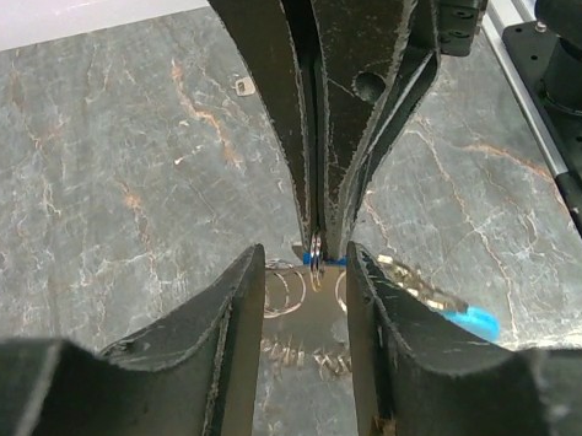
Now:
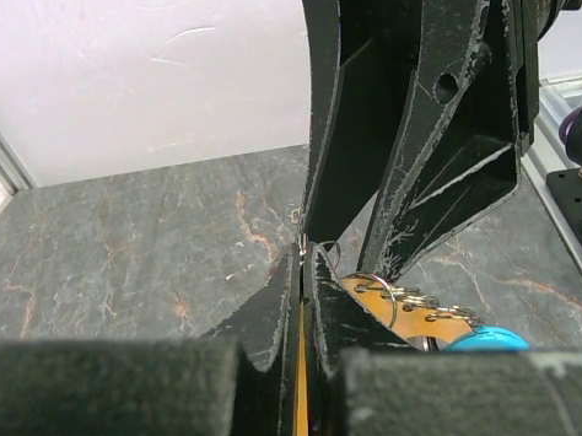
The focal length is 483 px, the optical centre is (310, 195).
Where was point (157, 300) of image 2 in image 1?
[104, 192]
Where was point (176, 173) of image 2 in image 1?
[95, 42]
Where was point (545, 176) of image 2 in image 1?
[502, 31]
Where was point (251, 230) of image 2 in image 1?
[193, 106]
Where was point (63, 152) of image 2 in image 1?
out of view
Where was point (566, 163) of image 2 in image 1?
[523, 15]
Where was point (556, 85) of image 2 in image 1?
out of view
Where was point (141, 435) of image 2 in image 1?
on the gripper
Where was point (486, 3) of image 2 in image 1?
moved
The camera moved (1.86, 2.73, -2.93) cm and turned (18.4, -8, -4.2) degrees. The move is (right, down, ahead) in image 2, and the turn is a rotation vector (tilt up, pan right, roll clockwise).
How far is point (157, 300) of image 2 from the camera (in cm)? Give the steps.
In image 1: (104, 192)
Lens distortion: small
Without the rotation = (104, 192) rotated by (-18.4, 8, 4.2) degrees = (168, 336)
Shift in y = 336 - 300 = 36 px
Pixels from centre = 336 - 195 = 141 px
Depth = (focal length * move down - pixels from centre * move ahead) / shift = (483 * 2.73 - 141 * (-2.93)) / 36 = (1318.59 - (-413.13)) / 36 = 1731.72 / 36 = 48.1 cm
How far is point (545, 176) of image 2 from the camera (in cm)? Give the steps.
In image 1: (502, 31)
Lens distortion: small
Without the rotation = (502, 31) rotated by (-18.4, 8, 4.2) degrees = (579, 204)
Shift in x = 579 - 545 = 34 px
Pixels from centre = 579 - 310 = 269 px
Depth = (focal length * move right - pixels from centre * move ahead) / shift = (483 * 1.86 - 269 * (-2.93)) / 34 = (898.38 - (-788.17)) / 34 = 1686.55 / 34 = 49.6 cm
